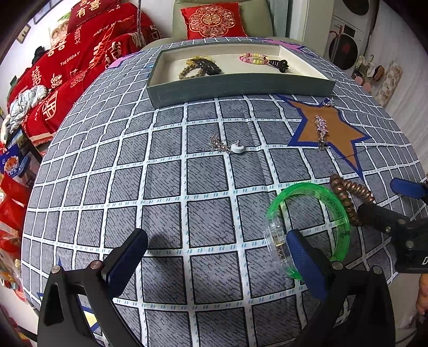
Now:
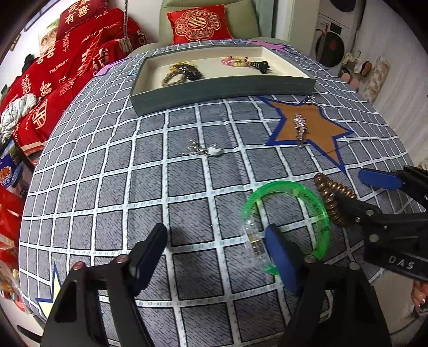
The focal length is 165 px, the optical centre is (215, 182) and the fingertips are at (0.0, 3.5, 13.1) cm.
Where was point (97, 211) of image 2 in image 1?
[108, 206]
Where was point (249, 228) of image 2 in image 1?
[274, 230]
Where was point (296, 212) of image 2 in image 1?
[318, 215]
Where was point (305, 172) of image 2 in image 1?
[326, 175]
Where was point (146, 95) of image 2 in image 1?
[163, 87]
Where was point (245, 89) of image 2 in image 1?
[265, 87]
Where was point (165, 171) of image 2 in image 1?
[184, 167]
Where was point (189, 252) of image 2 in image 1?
[208, 254]
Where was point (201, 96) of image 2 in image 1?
[220, 91]
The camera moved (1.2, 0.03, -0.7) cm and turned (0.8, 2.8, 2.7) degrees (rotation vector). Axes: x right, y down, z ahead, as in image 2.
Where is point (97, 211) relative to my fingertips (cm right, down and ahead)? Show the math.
Same point in image 1: (108, 206)
Lens distortion: too large to triangulate
Estimated depth ≈ 13.2 cm
Right of the camera ≈ -11.8 cm
Down from the camera ≈ 2.9 cm
From the fingertips = (right, down, depth) − fingertips = (-11.8, 2.9, 13.2) − (0.0, 3.5, 13.1) = (-11.8, -0.6, 0.1) cm
Between the fingers? no
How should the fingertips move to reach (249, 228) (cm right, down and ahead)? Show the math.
Same point in image 1: (274, 230)
Lens distortion: too large to triangulate
Estimated depth ≈ 11.5 cm
Right of the camera = (x − centre x) × depth ÷ focal length = (249 − 215) × 11.5 ÷ 165 = 2.4 cm
Down from the camera = (y − centre y) × depth ÷ focal length = (228 − 182) × 11.5 ÷ 165 = 3.2 cm
From the fingertips = (right, down, depth) − fingertips = (2.4, 3.2, 11.5) − (0.0, 3.5, 13.1) = (2.4, -0.3, -1.6) cm
Between the fingers? maybe
